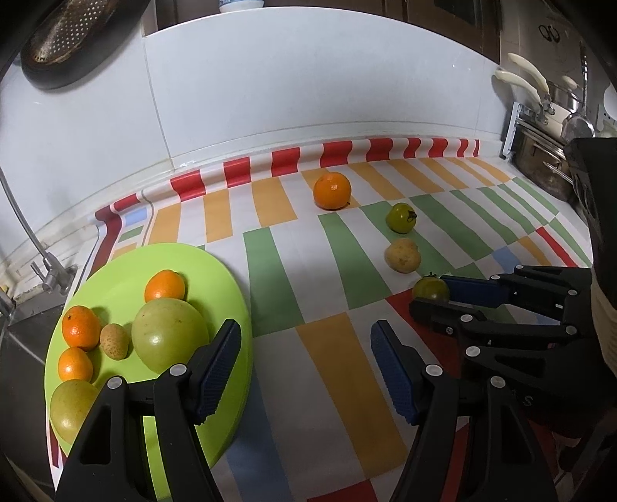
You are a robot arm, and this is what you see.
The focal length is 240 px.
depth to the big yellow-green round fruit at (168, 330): 10.9cm
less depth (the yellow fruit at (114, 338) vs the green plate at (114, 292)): the yellow fruit
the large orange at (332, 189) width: 3.9cm
